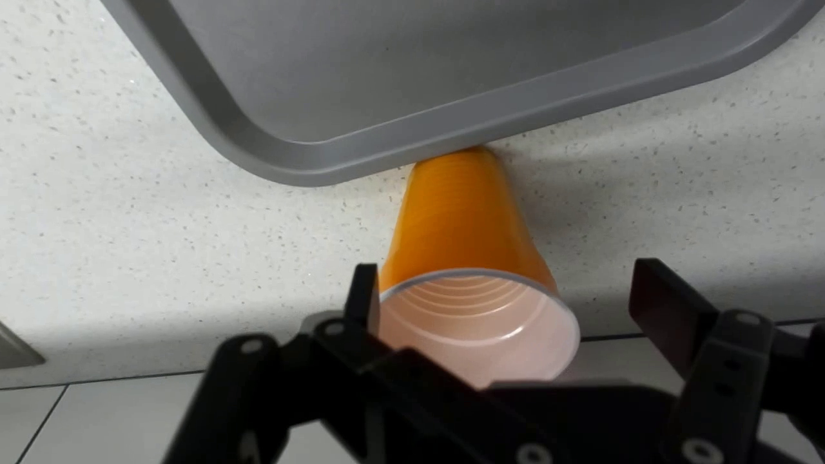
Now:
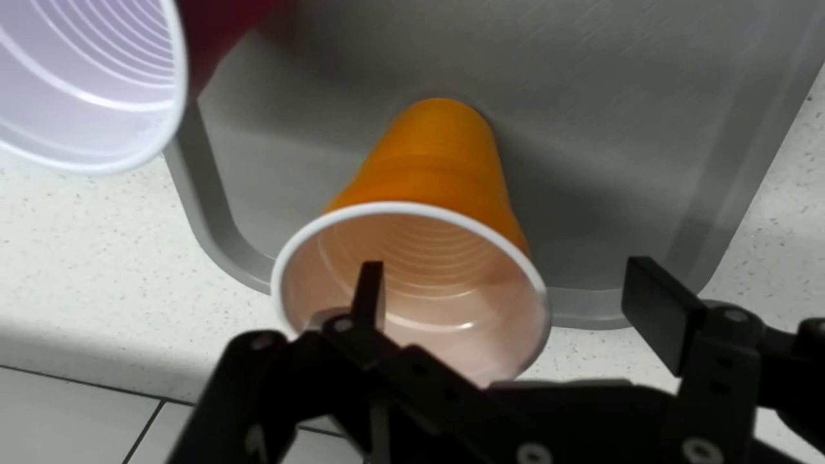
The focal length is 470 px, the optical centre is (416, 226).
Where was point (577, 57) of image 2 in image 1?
out of view
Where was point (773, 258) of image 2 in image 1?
out of view
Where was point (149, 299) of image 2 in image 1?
[200, 251]
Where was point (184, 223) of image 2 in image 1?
[193, 137]
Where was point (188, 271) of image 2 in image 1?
[222, 200]
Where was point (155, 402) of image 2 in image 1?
hidden
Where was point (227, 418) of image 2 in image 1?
on the gripper
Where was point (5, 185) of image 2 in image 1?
[8, 165]
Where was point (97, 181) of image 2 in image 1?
[87, 119]
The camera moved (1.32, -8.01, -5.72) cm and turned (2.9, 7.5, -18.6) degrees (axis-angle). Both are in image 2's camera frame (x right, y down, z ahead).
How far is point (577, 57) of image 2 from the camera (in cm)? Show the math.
In image 1: out of view, so can't triangulate
Estimated depth ~ 21.5 cm
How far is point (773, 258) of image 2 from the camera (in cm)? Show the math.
In image 1: out of view, so can't triangulate
Estimated depth ~ 26.9 cm
